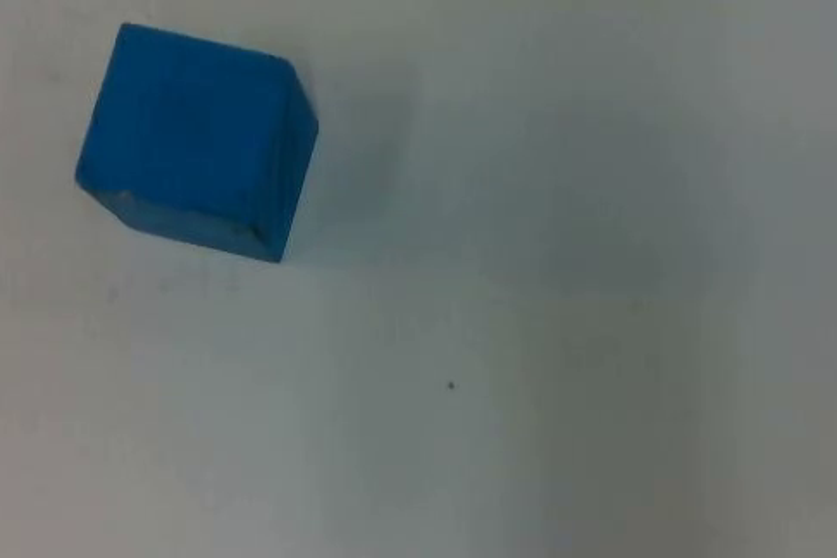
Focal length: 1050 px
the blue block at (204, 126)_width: 6.5 centimetres
